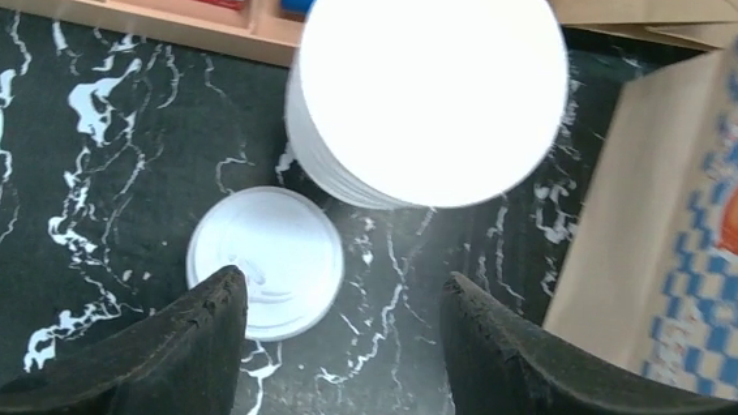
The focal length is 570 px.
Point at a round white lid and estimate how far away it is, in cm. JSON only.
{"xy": [430, 60], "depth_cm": 18.2}
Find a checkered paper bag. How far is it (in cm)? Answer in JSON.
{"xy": [734, 289], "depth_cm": 24.3}
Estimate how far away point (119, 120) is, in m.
0.35
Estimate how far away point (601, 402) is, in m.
0.06
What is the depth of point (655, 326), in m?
0.29
